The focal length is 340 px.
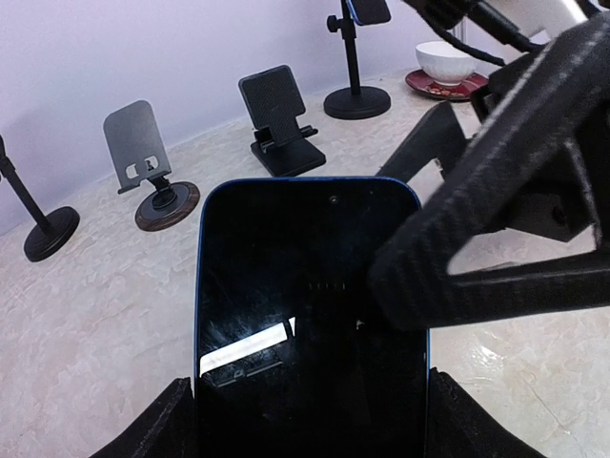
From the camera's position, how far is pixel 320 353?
9.1cm

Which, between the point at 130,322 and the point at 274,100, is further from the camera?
the point at 274,100

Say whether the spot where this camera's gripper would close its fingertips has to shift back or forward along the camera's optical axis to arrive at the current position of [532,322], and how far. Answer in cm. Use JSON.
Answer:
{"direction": "forward", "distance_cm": 11.8}

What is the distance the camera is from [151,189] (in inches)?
18.16

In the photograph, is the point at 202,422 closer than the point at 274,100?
Yes

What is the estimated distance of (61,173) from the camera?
51.6 cm

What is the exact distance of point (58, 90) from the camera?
43.2 centimetres

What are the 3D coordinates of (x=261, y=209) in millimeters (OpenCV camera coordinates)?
(-14, -6, 103)

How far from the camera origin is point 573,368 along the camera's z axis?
0.175 meters

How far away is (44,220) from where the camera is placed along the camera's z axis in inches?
16.28

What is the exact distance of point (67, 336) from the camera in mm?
281

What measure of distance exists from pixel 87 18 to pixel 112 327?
1.570 feet

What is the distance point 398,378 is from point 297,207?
0.194 feet

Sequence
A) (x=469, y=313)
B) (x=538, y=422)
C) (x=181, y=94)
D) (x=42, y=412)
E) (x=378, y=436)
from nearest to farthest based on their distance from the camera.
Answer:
(x=469, y=313) → (x=378, y=436) → (x=538, y=422) → (x=42, y=412) → (x=181, y=94)

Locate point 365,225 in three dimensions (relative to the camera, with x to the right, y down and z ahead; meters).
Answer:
(0.018, -0.001, 0.100)

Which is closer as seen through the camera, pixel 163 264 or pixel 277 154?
pixel 163 264

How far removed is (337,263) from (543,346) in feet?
0.679

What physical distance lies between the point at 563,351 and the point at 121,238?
1.568 feet

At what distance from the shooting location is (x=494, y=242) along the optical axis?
0.905 feet

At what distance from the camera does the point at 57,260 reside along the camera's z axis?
15.06 inches

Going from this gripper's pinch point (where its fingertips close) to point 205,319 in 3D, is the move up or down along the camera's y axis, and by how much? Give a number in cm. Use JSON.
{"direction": "up", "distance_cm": 2.4}

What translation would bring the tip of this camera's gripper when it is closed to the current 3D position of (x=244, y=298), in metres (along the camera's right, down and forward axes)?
(-0.019, -0.031, 0.002)

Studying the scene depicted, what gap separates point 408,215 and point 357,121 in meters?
0.426

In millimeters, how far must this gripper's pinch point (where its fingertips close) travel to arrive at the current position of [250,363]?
21

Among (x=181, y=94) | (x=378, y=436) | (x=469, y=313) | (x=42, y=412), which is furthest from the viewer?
(x=181, y=94)

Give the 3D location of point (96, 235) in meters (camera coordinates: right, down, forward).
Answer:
(-0.289, 0.008, 0.405)

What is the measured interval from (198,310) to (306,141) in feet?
1.259
